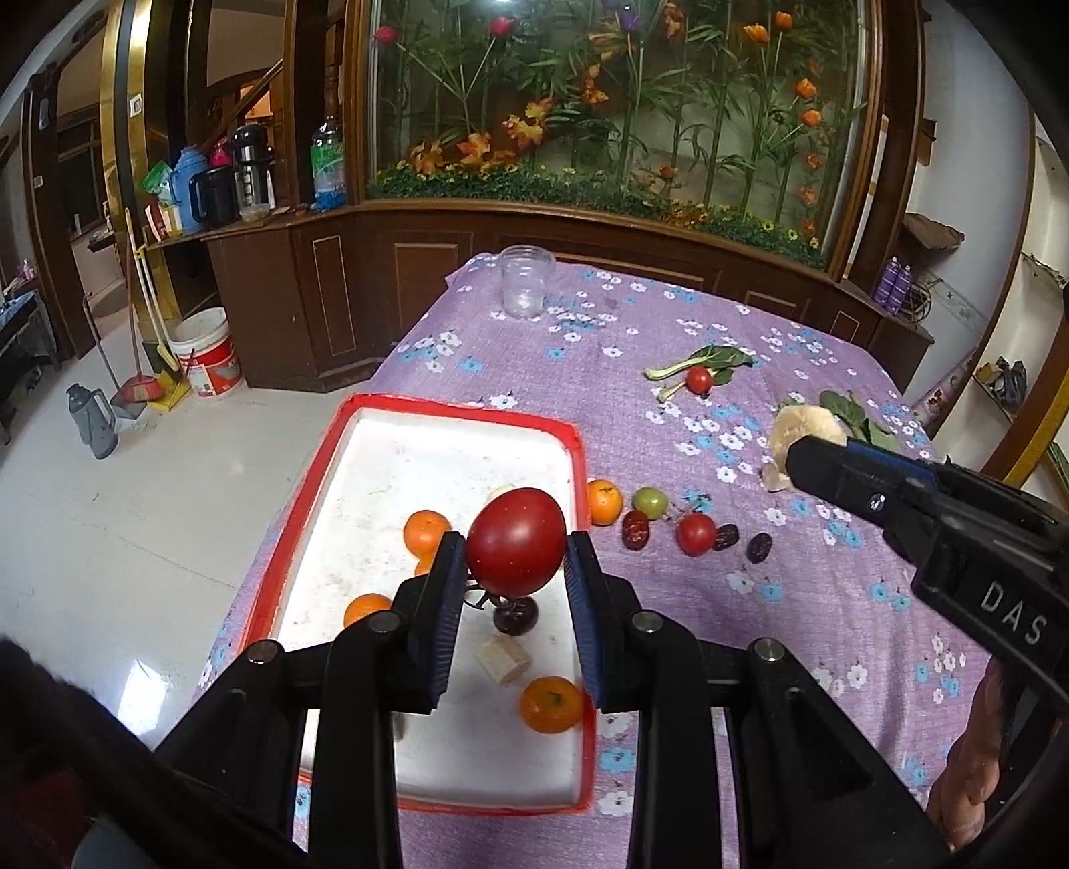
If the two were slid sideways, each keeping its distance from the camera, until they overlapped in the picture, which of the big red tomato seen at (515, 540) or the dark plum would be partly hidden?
The dark plum
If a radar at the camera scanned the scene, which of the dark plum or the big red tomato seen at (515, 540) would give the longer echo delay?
The dark plum
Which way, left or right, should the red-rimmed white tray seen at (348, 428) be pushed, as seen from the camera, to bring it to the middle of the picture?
Right
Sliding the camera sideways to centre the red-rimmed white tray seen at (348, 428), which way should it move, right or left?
Left
